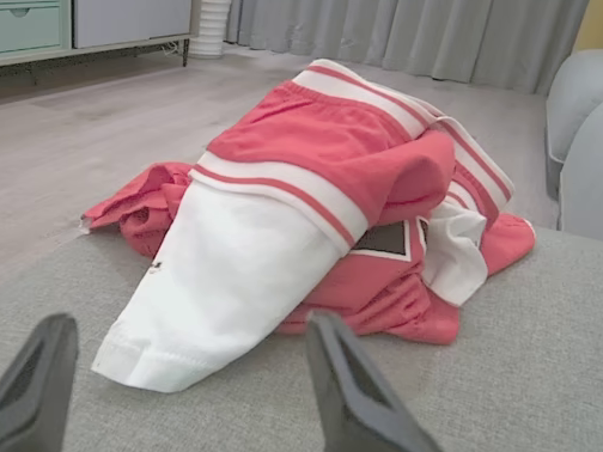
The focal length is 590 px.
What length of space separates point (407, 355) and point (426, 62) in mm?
3676

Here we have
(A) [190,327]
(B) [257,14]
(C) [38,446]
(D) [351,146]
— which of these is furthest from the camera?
(B) [257,14]

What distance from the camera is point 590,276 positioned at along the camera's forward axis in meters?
0.405

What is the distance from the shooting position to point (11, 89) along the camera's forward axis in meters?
2.186

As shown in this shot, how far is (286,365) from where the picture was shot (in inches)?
10.66

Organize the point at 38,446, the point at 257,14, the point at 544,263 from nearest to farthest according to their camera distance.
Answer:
the point at 38,446 → the point at 544,263 → the point at 257,14

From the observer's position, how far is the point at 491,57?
144.75 inches

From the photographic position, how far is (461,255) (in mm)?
321

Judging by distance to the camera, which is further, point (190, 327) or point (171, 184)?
point (171, 184)

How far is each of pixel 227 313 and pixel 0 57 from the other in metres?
1.973

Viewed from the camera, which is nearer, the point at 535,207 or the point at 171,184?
the point at 171,184

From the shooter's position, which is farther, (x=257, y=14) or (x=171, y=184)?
(x=257, y=14)

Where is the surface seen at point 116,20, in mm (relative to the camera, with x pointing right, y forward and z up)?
(-760, 2402, 850)

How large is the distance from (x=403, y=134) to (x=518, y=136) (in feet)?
7.814

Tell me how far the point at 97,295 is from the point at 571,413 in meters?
0.235

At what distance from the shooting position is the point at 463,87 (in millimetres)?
3528

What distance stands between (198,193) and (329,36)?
381.0 centimetres

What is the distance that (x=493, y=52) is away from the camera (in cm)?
366.2

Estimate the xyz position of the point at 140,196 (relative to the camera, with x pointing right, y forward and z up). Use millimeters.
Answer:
(-98, 350, 18)

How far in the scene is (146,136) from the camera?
72.91 inches

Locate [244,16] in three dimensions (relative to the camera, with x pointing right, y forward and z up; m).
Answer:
(-0.385, 3.994, 1.378)

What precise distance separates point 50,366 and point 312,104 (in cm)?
25.1

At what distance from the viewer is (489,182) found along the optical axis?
380 mm
